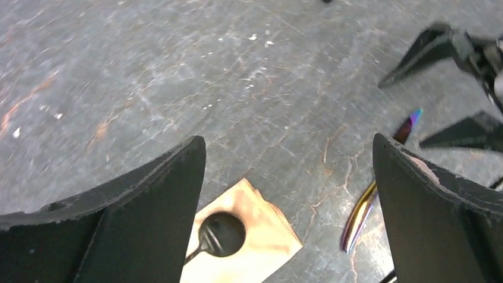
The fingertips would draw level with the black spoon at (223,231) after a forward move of 4 cm.
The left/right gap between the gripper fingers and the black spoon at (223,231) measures 7 cm left.
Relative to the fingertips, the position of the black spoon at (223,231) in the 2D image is lower.
